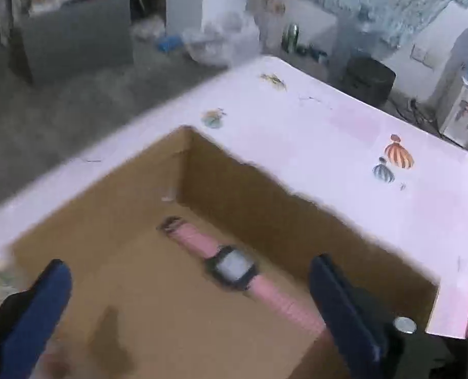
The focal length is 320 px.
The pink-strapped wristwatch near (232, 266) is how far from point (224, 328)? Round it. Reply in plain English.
The distance separating point (224, 328) and the pink-strapped wristwatch near (232, 266) is roughly 0.07 m.

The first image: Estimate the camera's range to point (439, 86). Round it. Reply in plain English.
The z-distance from the camera to point (439, 86) is 1.58 m.

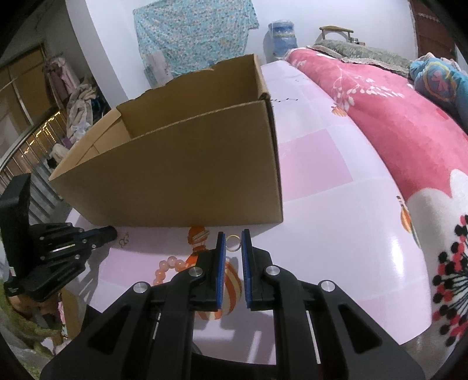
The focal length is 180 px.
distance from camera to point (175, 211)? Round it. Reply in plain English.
The camera sees point (175, 211) at a depth of 0.16 m.

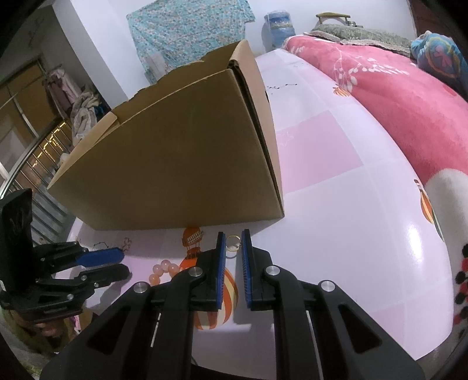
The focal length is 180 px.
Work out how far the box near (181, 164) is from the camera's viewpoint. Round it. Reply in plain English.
As far as I can tell, the box near (181, 164) is 0.10 m from the camera.

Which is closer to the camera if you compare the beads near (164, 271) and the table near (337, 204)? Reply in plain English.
Between the beads near (164, 271) and the table near (337, 204), the one that comes first in depth is the table.

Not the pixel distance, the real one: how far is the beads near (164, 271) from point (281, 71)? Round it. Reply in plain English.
In the real scene, the beads near (164, 271) and point (281, 71) are separated by 0.44 m, point to point.

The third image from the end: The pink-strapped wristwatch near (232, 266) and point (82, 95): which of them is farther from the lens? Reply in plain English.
Of the pink-strapped wristwatch near (232, 266) and point (82, 95), the one sitting further away is point (82, 95).

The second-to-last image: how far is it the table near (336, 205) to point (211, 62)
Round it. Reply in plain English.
The real-world distance between the table near (336, 205) and point (211, 62) is approximately 2.08 m.

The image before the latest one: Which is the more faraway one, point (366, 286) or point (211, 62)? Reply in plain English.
Out of point (366, 286) and point (211, 62), the one further from the camera is point (211, 62).

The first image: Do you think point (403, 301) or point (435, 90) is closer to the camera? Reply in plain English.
Looking at point (403, 301) and point (435, 90), the camera sits closer to point (403, 301).

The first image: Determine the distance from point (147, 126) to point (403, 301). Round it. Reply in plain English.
The vector from point (147, 126) to point (403, 301) has a length of 0.45 m.

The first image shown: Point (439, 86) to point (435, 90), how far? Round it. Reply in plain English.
Between point (439, 86) and point (435, 90), the distance is 0.04 m.

